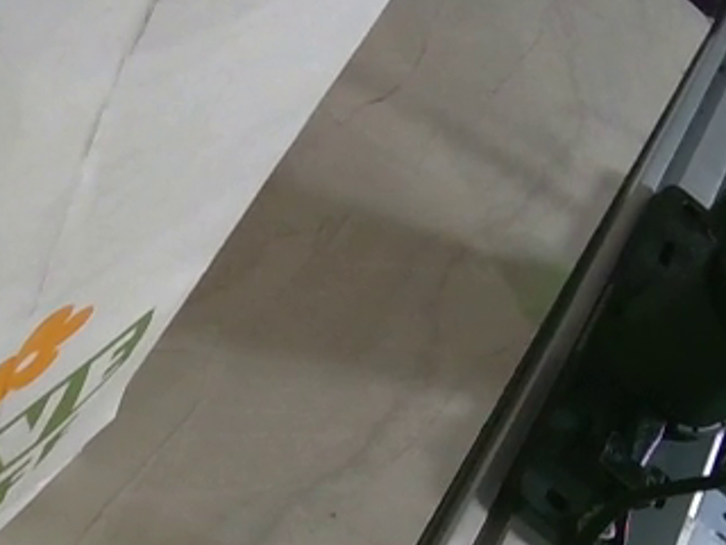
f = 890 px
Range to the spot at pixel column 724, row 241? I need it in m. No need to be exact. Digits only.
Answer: 0.31
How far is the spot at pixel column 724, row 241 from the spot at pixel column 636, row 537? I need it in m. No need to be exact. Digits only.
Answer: 0.13
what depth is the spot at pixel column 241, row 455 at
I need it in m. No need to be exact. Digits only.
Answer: 0.30
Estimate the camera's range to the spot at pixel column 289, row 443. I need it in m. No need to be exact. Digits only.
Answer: 0.31
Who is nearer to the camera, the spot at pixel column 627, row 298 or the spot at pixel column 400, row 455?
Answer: spot at pixel column 400, row 455
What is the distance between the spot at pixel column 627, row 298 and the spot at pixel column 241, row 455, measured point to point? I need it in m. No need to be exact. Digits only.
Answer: 0.19
